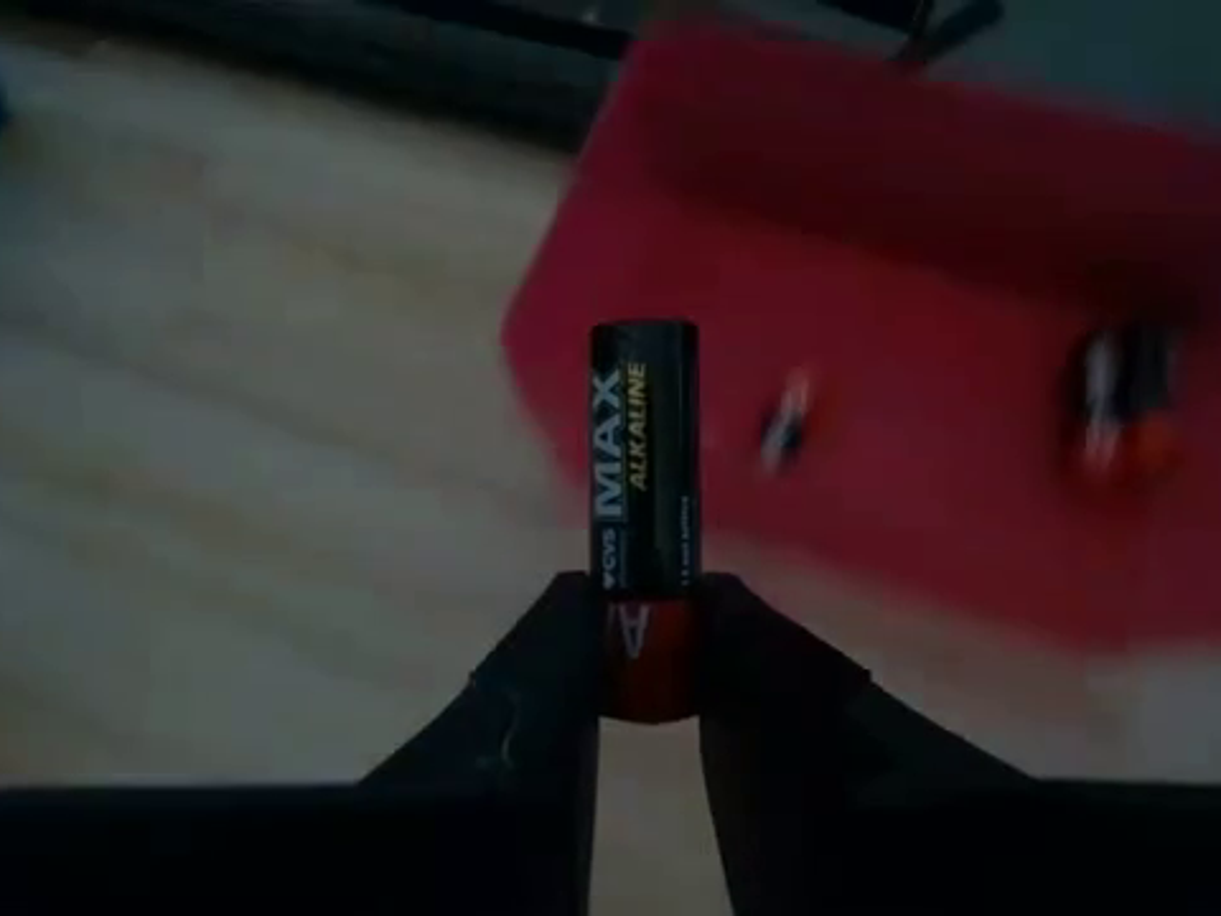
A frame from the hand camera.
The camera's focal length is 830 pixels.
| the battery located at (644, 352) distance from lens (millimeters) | 98 |
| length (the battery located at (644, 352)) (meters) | 0.046 |
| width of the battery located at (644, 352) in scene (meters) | 0.013 |
